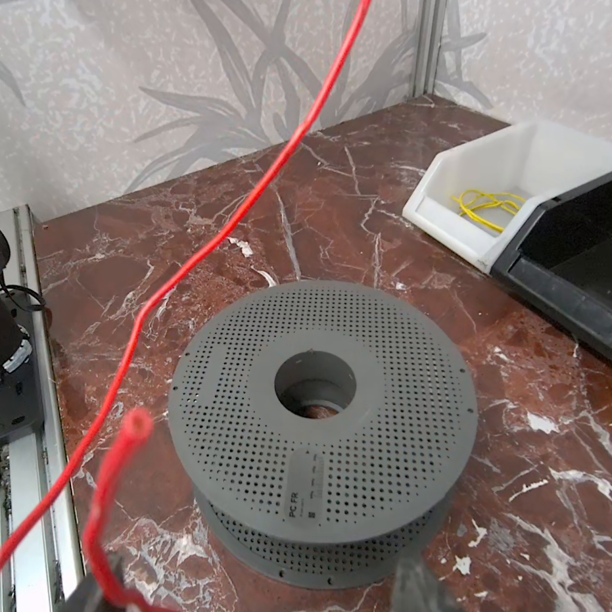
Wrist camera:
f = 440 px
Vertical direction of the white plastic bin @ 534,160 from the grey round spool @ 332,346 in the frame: up
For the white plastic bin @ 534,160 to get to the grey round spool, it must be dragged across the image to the left.
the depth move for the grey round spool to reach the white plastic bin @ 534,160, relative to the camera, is farther
